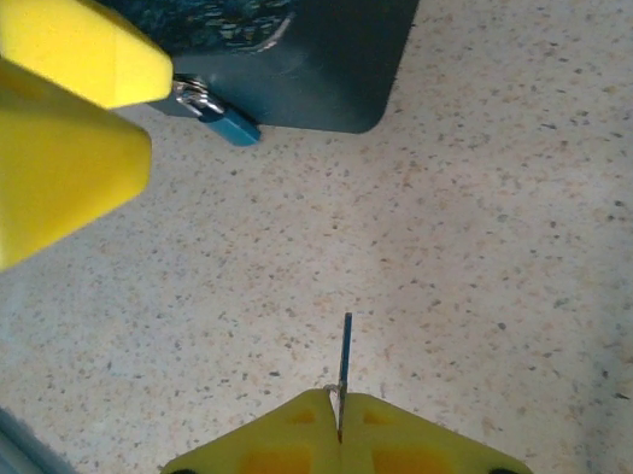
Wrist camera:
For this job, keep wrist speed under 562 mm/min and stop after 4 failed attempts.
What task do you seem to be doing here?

I seem to be bringing a thin key-like piece towards a small lock on a dark box, probably to open it.

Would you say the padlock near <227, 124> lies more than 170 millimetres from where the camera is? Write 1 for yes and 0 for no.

1

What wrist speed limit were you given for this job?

562 mm/min

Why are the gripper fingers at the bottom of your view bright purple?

They aren't purple; they're yellow.

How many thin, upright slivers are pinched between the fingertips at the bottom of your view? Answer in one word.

One

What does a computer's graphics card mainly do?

It processes and renders the images that are shown on the screen.

